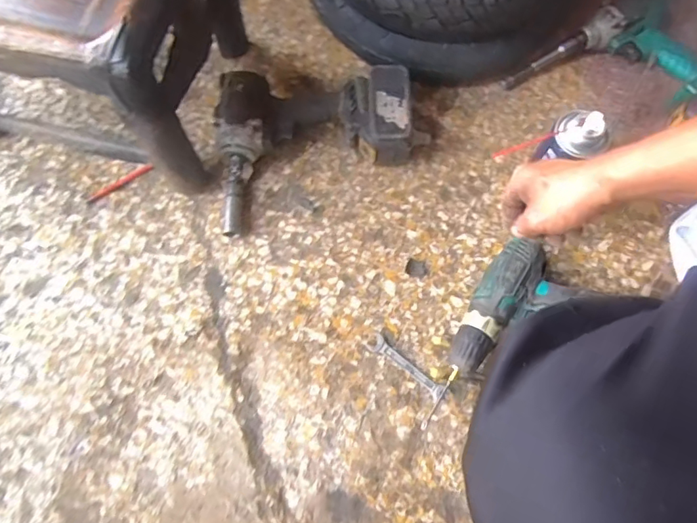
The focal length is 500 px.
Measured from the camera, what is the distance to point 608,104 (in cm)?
70.1

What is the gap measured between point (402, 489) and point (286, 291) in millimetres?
266

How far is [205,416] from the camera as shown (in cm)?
57.9

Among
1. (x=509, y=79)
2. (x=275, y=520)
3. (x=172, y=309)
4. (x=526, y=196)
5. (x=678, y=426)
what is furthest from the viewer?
(x=509, y=79)

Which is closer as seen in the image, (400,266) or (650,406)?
(650,406)

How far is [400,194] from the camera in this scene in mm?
660

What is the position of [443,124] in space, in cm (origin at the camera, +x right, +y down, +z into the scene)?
(13.2, -18.9, 69.2)

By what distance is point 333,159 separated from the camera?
2.220 ft

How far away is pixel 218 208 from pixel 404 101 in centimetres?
27.3

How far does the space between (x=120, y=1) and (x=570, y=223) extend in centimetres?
46.9

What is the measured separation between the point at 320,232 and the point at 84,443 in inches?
14.45

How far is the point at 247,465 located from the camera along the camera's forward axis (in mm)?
562

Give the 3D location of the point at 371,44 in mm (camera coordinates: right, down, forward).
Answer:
(30, -285, 657)

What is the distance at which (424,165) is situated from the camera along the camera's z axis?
67.6 cm

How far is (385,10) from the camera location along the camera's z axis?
0.59m

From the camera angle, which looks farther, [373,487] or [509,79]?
[509,79]

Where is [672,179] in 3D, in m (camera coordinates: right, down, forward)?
(0.239, -0.061, 0.370)

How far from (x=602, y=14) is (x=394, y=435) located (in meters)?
0.62

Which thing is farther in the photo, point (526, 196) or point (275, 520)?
point (275, 520)

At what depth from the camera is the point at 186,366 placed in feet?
1.95

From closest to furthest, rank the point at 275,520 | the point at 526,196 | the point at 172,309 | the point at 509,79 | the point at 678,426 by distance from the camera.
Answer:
the point at 678,426
the point at 526,196
the point at 275,520
the point at 172,309
the point at 509,79

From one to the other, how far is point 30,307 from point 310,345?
0.34 m

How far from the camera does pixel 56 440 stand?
0.57 metres
